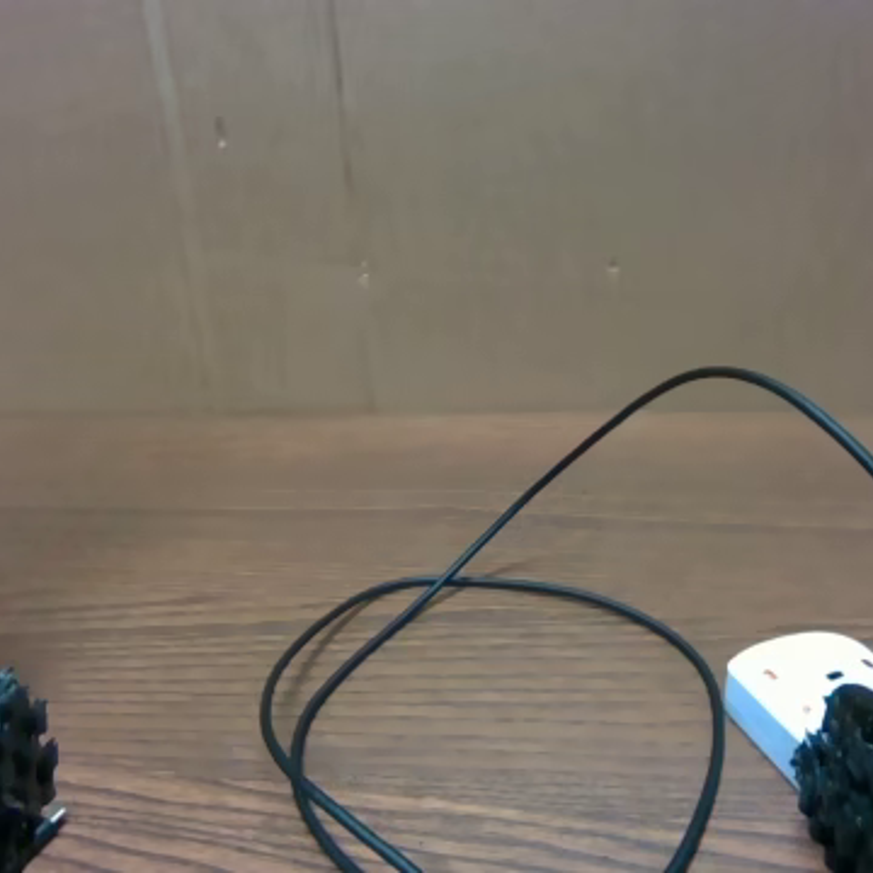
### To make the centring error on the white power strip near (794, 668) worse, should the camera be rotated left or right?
left

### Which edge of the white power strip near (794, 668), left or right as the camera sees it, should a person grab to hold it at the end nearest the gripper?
left

